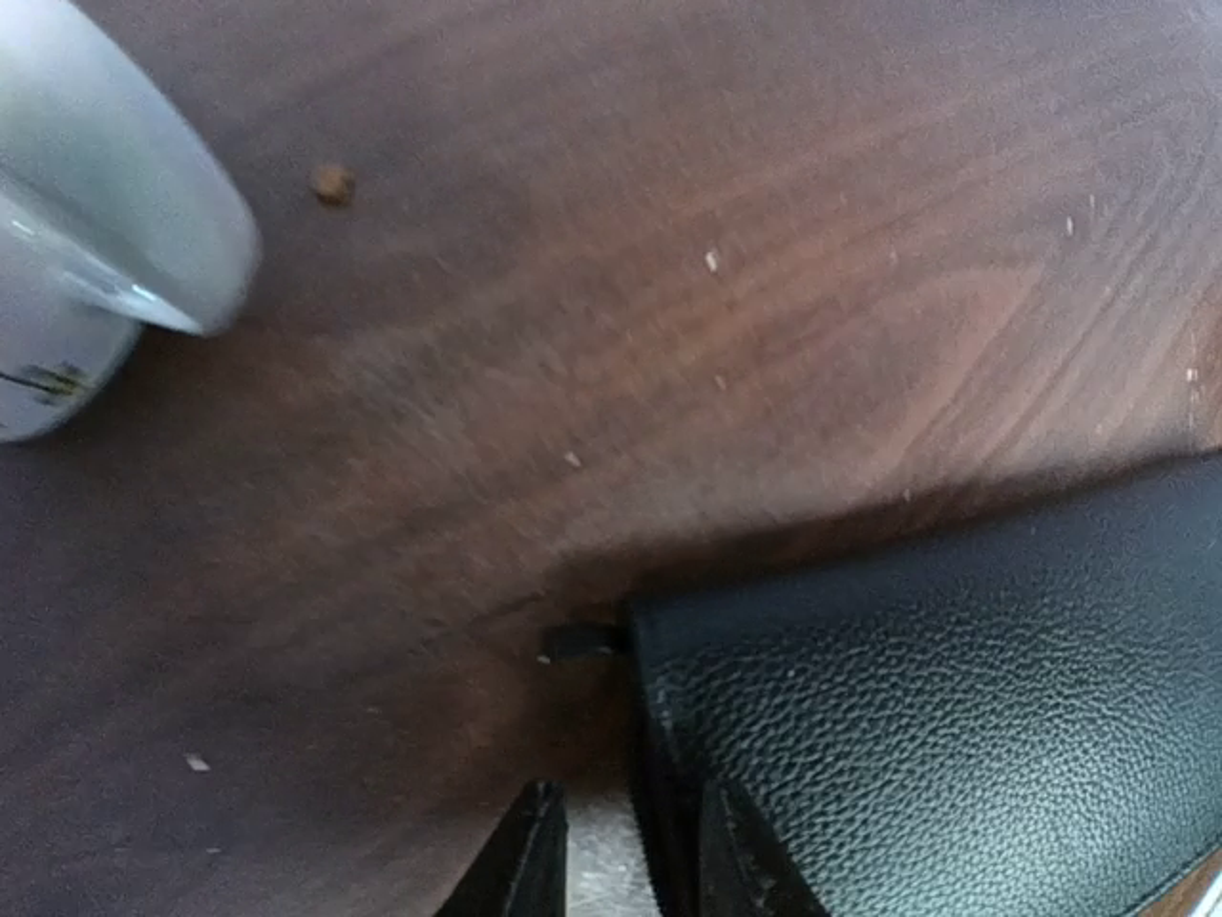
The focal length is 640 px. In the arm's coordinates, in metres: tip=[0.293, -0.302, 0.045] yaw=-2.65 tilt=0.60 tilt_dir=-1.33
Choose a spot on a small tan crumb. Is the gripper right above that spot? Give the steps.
Small tan crumb: pixel (333, 182)
Spot straight below the gripper: (607, 756)
Error right in the picture ≈ -0.065 m
Error up in the picture ≈ 0.124 m
Picture right, in the arm's axes = (cos(yaw), sin(yaw)) = (cos(-2.65), sin(-2.65)) = (-0.882, -0.472)
Picture up, in the arm's axes = (-sin(yaw), cos(yaw)) = (0.472, -0.882)
Move = error right * picture right + error up * picture up = -0.065 * (-0.882, -0.472) + 0.124 * (0.472, -0.882) = (0.116, -0.079) m
New position = tip + move = (0.293, -0.302) + (0.116, -0.079) = (0.409, -0.381) m
Distance to move = sqrt(0.116^2 + (-0.079)^2) = 0.140 m
Lined up (within 0.02 m)? 0.140 >= 0.02, so no
